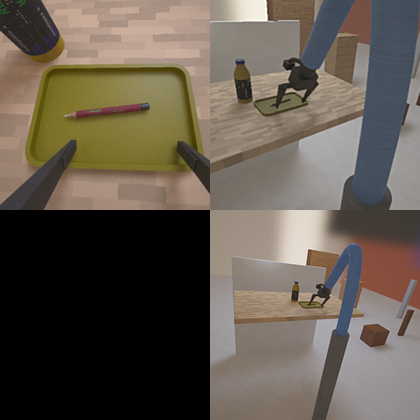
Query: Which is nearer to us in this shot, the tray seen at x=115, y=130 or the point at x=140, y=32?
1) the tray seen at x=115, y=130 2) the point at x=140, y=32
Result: 1
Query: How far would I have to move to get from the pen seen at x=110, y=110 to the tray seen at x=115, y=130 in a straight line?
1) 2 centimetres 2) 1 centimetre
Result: 1
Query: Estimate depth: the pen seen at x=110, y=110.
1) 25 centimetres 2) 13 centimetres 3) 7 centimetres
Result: 2
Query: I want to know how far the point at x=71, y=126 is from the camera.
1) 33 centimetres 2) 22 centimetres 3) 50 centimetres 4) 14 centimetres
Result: 4
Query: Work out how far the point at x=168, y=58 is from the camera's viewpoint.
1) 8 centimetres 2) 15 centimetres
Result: 2
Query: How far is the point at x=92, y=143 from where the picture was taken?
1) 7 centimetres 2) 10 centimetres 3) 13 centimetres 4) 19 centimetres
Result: 3
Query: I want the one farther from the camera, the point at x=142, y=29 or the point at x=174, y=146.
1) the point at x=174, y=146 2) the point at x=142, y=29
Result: 2
